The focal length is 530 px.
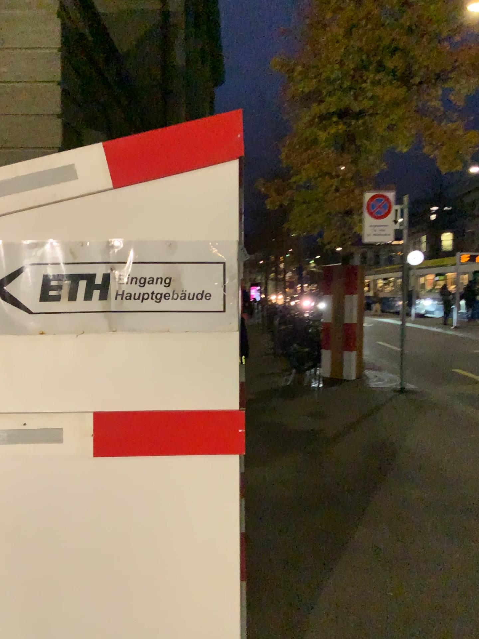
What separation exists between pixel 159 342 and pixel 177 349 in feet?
0.21

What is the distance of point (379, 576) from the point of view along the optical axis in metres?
2.80

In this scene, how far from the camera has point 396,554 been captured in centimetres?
304

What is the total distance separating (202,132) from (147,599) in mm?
1551

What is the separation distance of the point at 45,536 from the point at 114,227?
1.05m

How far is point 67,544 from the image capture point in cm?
176

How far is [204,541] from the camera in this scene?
176 cm

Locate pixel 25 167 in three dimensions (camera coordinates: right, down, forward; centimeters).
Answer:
(-68, -46, 168)

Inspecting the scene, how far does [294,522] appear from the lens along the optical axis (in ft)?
11.3

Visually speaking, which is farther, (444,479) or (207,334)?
(444,479)

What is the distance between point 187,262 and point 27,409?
2.36 feet

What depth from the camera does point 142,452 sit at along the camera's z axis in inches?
68.1

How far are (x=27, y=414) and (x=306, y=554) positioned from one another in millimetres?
1983

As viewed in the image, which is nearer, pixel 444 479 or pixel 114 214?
pixel 114 214

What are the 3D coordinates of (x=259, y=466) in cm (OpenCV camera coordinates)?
(18, 134, 460)

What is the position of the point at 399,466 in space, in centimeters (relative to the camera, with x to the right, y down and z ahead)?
(138, 133, 454)

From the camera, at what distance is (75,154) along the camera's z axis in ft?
5.59

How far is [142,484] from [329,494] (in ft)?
8.26

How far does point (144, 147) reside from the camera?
1.69 m

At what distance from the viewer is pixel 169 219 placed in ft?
5.67
